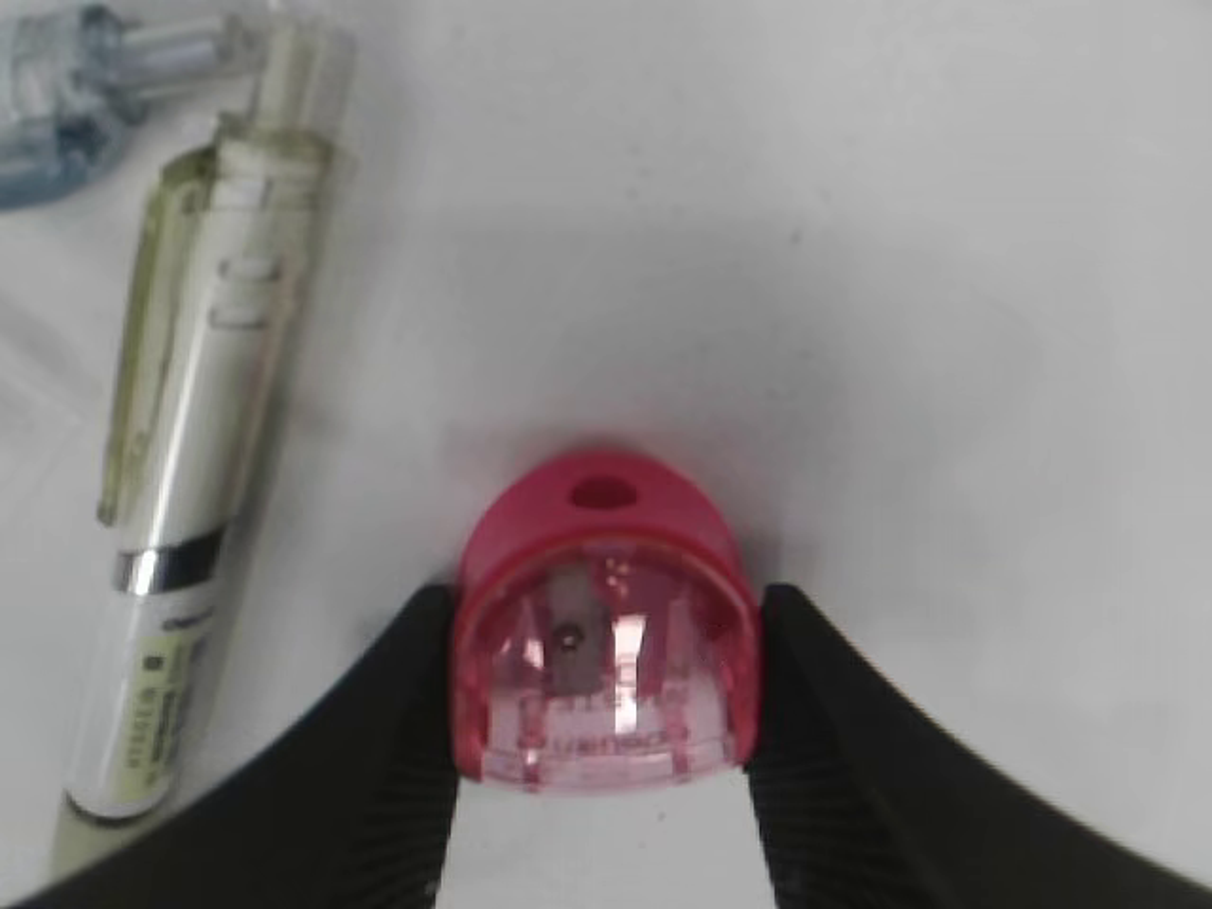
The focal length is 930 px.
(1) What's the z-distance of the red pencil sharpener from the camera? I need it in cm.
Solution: 10.3 centimeters.
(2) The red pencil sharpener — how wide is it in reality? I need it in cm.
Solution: 3.3 centimeters.
